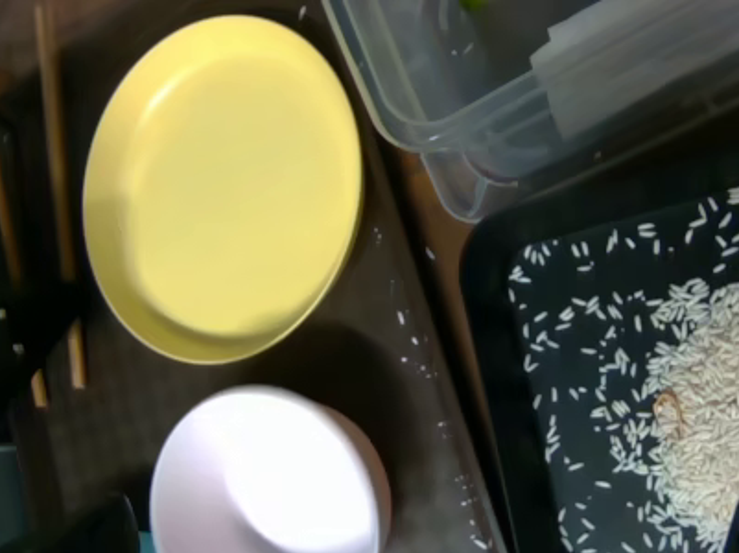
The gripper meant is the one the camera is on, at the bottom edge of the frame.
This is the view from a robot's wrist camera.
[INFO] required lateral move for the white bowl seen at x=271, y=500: left
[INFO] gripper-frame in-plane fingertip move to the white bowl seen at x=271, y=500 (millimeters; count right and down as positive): [-82, 143]
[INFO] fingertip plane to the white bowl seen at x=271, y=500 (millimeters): 178
